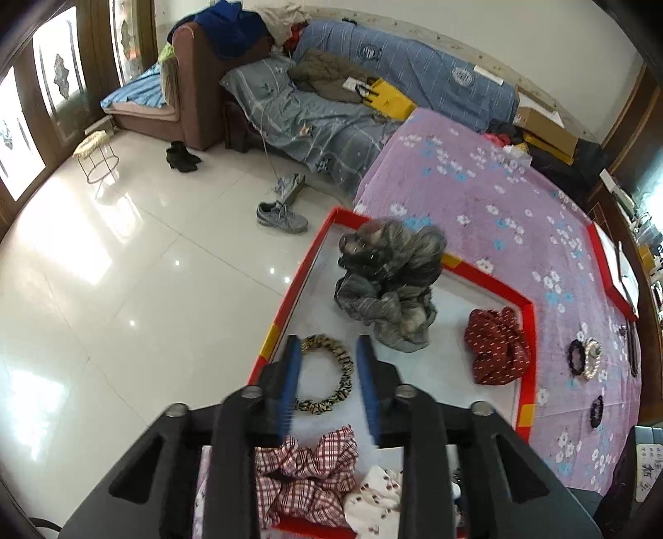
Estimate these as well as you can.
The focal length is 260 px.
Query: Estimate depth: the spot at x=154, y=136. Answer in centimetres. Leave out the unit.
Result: 147.4
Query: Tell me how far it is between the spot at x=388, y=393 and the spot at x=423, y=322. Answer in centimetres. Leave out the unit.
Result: 11.4
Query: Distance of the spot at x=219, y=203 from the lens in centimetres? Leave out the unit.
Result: 125.4
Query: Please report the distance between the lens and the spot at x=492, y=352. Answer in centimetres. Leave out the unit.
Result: 19.0
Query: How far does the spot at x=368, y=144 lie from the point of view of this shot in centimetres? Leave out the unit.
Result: 104.1
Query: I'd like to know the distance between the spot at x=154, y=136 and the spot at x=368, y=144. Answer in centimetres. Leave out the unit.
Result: 174.9
